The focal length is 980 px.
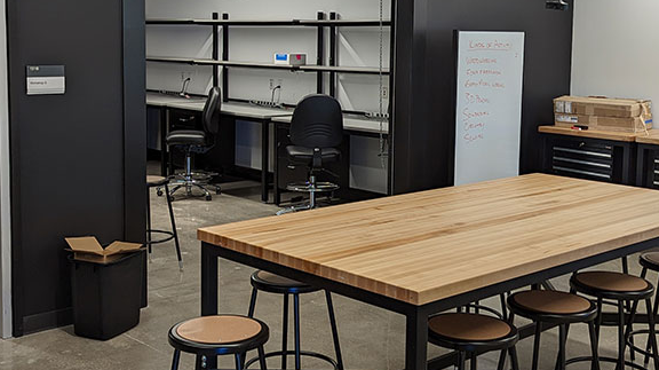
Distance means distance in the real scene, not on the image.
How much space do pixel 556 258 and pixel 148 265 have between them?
155 inches

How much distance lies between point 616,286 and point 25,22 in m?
3.12

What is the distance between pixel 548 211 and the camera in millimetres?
4118

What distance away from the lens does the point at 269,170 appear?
32.7 ft

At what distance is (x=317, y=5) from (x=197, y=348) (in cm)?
688

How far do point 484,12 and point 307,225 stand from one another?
4.34m

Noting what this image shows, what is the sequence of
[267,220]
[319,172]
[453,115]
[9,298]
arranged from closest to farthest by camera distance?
[267,220]
[9,298]
[453,115]
[319,172]

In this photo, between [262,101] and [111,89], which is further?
[262,101]

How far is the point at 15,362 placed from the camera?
15.4 feet

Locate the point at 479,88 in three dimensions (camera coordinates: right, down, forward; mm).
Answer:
(1141, -727, 7463)

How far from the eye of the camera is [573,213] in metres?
4.07

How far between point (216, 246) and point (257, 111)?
5.99 metres

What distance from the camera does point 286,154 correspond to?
28.8ft

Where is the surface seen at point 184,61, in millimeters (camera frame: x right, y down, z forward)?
(-1594, -1360, 10959)

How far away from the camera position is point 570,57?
8.40m

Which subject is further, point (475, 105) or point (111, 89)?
point (475, 105)

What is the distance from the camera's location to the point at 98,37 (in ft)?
17.3

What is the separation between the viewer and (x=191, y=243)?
7.36 m

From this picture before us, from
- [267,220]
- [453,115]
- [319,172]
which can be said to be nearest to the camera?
[267,220]

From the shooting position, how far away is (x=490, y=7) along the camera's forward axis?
7.58 meters

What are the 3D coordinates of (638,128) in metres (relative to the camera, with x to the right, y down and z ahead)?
(2.38, -0.43, 7.53)

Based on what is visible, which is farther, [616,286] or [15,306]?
[15,306]

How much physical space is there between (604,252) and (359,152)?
5542 millimetres
